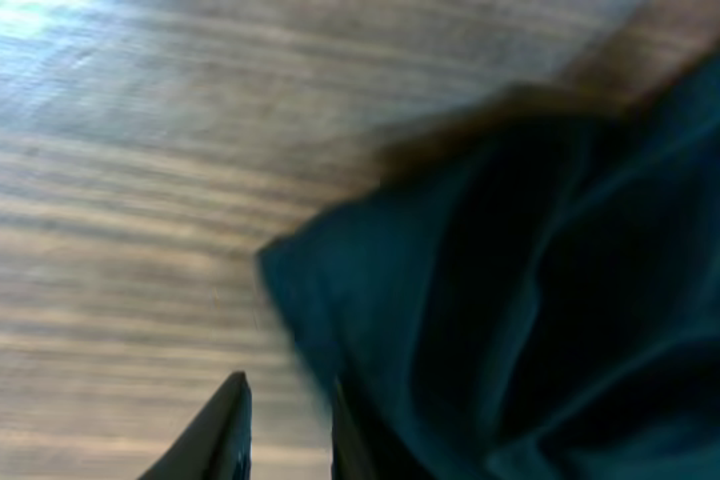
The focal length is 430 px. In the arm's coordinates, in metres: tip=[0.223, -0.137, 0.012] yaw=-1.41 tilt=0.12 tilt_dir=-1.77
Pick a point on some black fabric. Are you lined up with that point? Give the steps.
Black fabric: pixel (500, 287)
Where the gripper would land: (283, 323)
Offset right in the picture ≈ 0.057 m
Offset up in the picture ≈ 0.011 m
Picture right, in the arm's axes = (cos(yaw), sin(yaw)) = (cos(-1.41), sin(-1.41)) = (0.160, -0.987)
Picture up, in the arm's axes = (-sin(yaw), cos(yaw)) = (0.987, 0.160)
Move = offset right × picture right + offset up × picture up = 0.057 × (0.160, -0.987) + 0.011 × (0.987, 0.160) = (0.020, -0.054) m
Goal = tip + move = (0.223, -0.137) + (0.020, -0.054) = (0.243, -0.191) m
Distance to move = √(0.020² + (-0.054)²) = 0.058 m
Lined up (within 0.02 m)? 0.058 ≥ 0.02, so no
